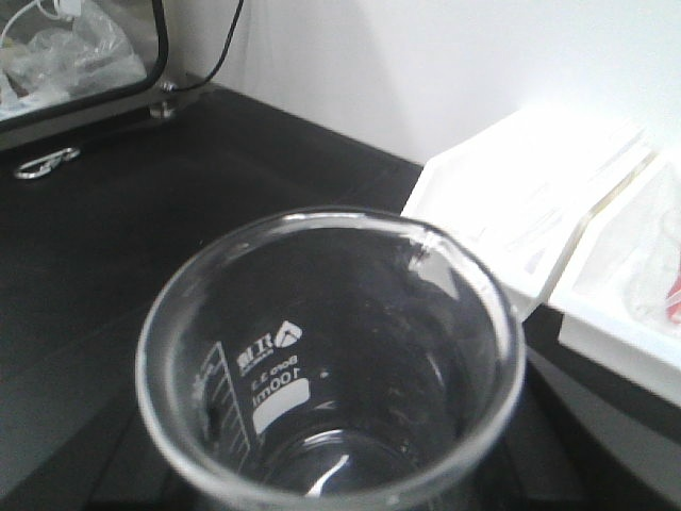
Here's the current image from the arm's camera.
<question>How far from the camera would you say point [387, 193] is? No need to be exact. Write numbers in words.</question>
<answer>Seventy-one centimetres</answer>
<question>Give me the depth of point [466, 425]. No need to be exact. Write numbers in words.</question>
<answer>Ten centimetres</answer>
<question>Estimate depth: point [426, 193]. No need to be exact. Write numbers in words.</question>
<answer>Fifty-three centimetres</answer>
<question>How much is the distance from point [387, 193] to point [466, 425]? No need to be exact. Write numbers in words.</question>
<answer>Sixty-two centimetres</answer>
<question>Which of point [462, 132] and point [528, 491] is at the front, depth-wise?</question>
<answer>Point [528, 491]</answer>
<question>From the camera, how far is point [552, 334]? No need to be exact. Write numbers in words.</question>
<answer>Forty-nine centimetres</answer>
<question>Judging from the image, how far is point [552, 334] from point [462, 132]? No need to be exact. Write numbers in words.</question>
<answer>Thirty-two centimetres</answer>
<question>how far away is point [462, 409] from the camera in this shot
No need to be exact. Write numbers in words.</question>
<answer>Ten centimetres</answer>
